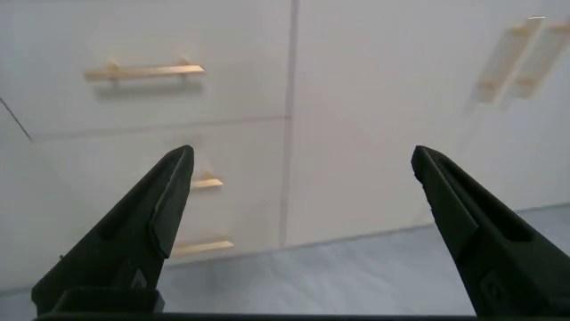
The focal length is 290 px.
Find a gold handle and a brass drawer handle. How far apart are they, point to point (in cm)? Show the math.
Gold handle: pixel (113, 72), depth ≈ 39.3 cm
Brass drawer handle: pixel (184, 250), depth ≈ 70.0 cm
Difference in the image plane ≈ 33.7 cm
Depth difference = 70.0 - 39.3 = 30.7 cm
Straight-line distance = √(difference in the image plane² + depth difference²) = √(33.7² + 30.7²) = 45.6 cm
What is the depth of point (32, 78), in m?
0.378
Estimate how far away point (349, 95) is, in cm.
50.6
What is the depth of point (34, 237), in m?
0.579
